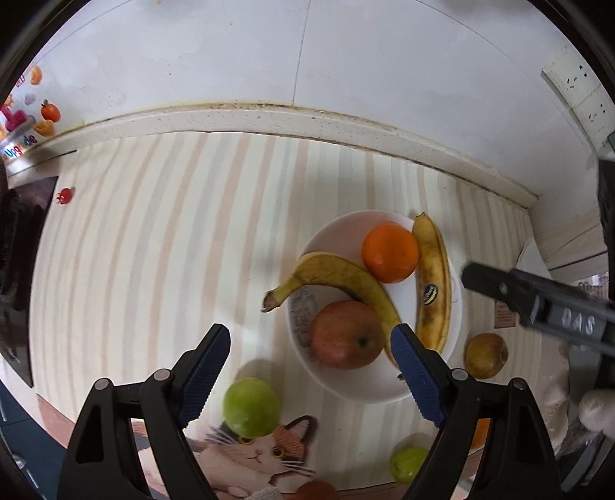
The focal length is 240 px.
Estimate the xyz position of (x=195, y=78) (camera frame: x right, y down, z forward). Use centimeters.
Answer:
(-13.6, -21.9, 19.4)

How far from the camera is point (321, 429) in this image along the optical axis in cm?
21.1

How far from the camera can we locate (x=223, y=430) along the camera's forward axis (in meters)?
0.20

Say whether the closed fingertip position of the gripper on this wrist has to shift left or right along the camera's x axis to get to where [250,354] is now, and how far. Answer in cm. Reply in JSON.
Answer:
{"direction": "left", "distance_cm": 5.9}

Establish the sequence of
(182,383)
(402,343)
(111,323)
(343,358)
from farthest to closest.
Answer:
(111,323) > (343,358) > (402,343) > (182,383)

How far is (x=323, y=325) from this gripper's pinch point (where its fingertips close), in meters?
0.06

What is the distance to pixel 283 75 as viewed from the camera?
204 mm

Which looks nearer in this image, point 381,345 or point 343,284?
point 381,345

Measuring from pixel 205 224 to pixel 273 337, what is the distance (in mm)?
146

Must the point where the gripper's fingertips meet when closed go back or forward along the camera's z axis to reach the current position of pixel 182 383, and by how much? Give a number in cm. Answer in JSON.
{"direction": "back", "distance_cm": 6.5}

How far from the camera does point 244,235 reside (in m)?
0.25

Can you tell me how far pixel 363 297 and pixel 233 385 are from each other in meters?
0.14

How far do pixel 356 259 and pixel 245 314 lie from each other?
13.0 centimetres

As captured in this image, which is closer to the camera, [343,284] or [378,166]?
[343,284]

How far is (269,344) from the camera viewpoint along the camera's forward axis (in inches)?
8.93

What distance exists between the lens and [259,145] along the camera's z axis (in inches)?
11.01

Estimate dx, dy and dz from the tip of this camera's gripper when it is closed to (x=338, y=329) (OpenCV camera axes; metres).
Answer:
(0.023, 0.019, 0.047)

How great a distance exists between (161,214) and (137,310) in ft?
0.39

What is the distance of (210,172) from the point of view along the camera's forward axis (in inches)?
10.30

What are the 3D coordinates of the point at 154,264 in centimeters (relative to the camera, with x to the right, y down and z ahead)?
(-17.6, 0.3, 22.7)

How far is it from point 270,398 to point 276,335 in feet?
0.22

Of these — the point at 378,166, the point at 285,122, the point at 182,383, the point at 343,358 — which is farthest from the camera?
the point at 378,166

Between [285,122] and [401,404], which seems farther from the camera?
[285,122]

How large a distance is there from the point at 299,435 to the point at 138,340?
0.21 metres

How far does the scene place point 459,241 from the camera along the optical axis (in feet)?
0.96

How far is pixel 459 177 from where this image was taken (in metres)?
0.33

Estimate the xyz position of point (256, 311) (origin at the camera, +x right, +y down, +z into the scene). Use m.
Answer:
(-0.054, 0.052, 0.233)
